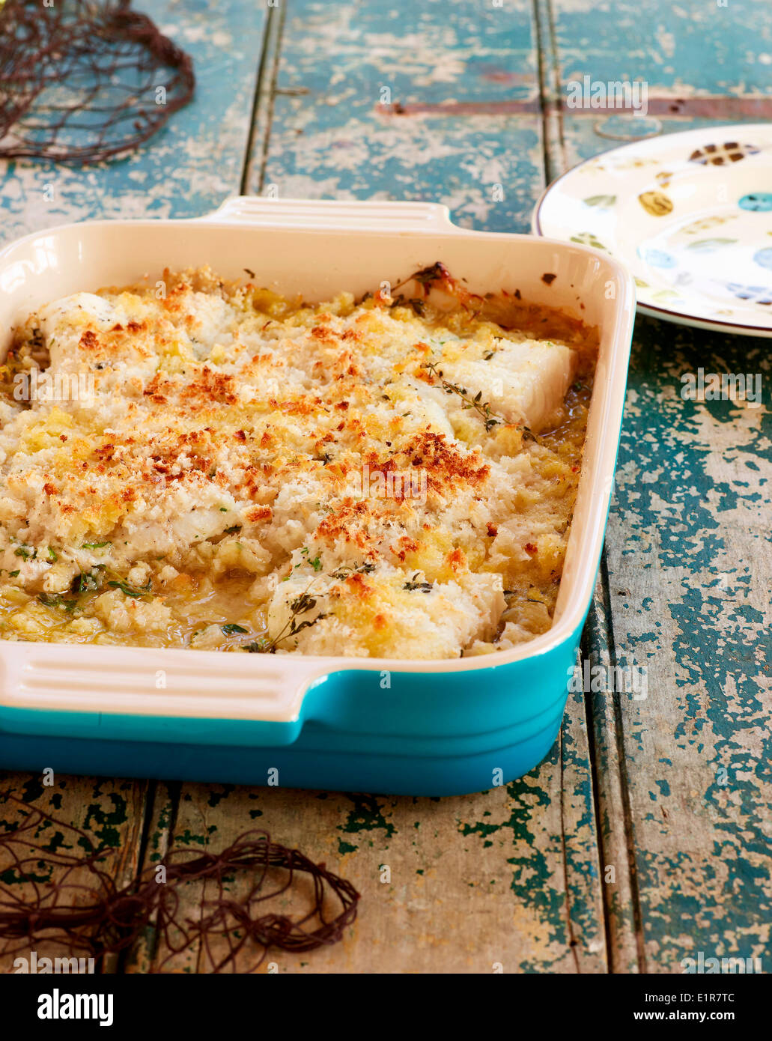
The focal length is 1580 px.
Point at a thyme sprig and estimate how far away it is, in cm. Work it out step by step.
Pixel: (473, 402)
Endpoints: (421, 363), (537, 442)
Apparent size = √((537 - 421)² + (442 - 363)²) = 140 px
Physical size ≈ 5.0 cm
Distance = focal length · physical size / apparent size = 1580 · 5.0 / 140 = 56.4 cm
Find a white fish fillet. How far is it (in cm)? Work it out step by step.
Pixel: (518, 380)
Endpoints: (445, 378), (570, 381)
Apparent size = √((570 - 445)² + (381 - 378)²) = 125 px
Physical size ≈ 4.6 cm
Distance = focal length · physical size / apparent size = 1580 · 4.6 / 125 = 58.1 cm
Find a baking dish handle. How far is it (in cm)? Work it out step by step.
Pixel: (334, 215)
Endpoints: (201, 216), (465, 229)
Apparent size = √((465 - 201)² + (229 - 216)²) = 264 px
Physical size ≈ 10.5 cm
Distance = focal length · physical size / apparent size = 1580 · 10.5 / 264 = 62.8 cm
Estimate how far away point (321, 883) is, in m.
0.473
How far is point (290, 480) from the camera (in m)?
0.536
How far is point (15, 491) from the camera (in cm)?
53.2
